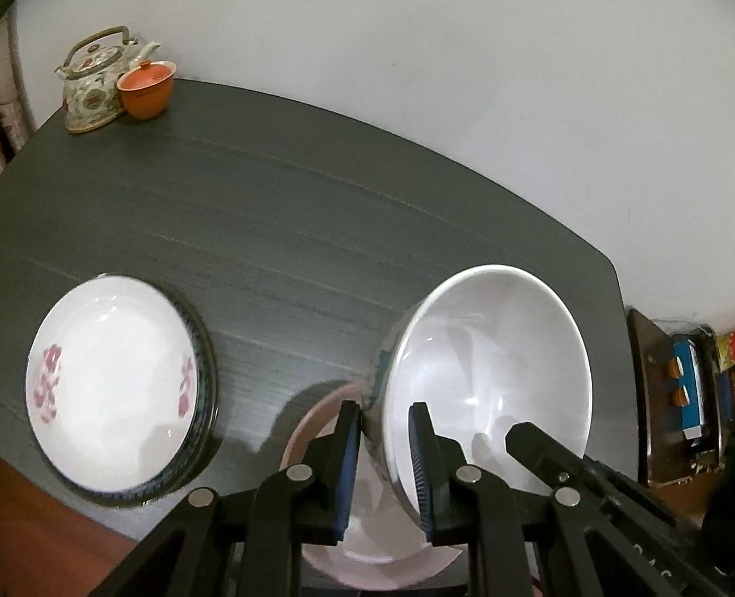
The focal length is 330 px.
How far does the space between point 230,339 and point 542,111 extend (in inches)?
19.18

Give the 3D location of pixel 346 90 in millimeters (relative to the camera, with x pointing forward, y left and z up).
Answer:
(403, 34, 301)

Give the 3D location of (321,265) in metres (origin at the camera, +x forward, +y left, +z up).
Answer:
(0.292, 0.041, 0.030)

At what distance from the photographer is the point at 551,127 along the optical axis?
15.17 inches

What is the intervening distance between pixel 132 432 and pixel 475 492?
23.7 centimetres

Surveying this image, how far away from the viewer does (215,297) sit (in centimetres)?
24.8

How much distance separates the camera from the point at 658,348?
73.3 cm

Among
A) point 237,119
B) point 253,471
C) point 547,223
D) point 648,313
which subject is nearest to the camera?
point 253,471

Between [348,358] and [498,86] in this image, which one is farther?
[498,86]

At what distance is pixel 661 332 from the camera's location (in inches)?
30.95

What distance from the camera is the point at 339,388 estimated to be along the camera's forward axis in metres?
0.25

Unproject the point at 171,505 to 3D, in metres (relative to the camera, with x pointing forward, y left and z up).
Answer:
(0.170, 0.146, -0.145)

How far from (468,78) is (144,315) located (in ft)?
1.51

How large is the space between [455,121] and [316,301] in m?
0.35

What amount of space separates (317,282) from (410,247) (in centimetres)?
10.9

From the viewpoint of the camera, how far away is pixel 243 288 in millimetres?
259

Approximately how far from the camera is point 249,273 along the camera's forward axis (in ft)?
0.87

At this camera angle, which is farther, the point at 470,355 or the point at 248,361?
the point at 248,361

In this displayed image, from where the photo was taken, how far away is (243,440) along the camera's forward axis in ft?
0.69

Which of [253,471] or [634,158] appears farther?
[634,158]

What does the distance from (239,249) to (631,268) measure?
2.680ft

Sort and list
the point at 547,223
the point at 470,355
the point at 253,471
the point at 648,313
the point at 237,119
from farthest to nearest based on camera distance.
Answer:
1. the point at 648,313
2. the point at 547,223
3. the point at 237,119
4. the point at 253,471
5. the point at 470,355

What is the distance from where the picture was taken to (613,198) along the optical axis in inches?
18.09
